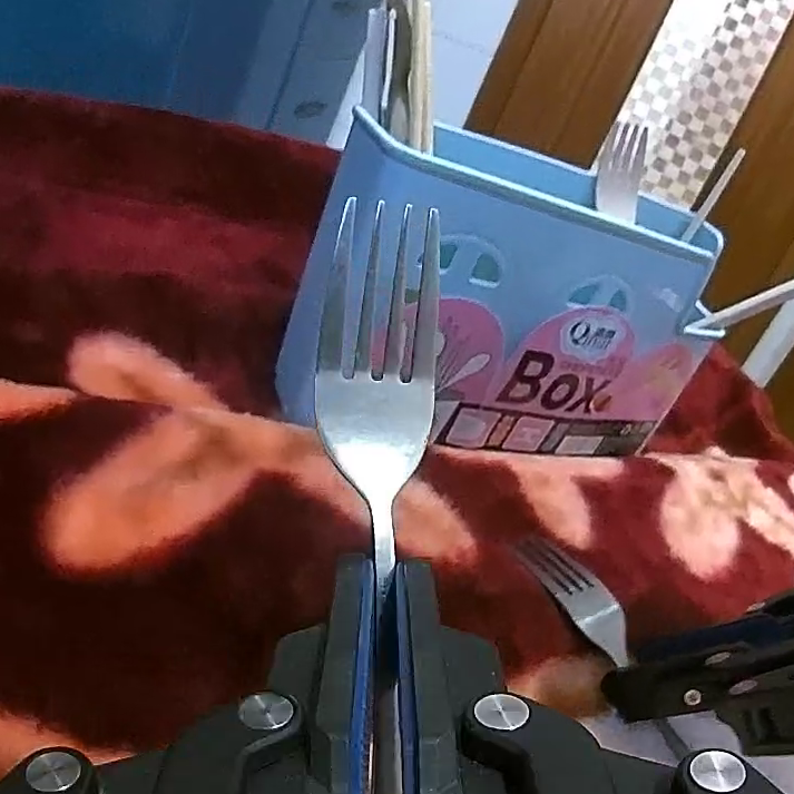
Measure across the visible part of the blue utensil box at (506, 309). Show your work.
True span ~ 12.8 cm
Endpoints: (480, 447), (536, 152)
Apparent span = sqrt((536 - 480)**2 + (447 - 152)**2) = 300 px
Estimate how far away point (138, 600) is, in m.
0.167
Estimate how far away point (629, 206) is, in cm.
29.8
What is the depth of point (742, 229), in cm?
141.2
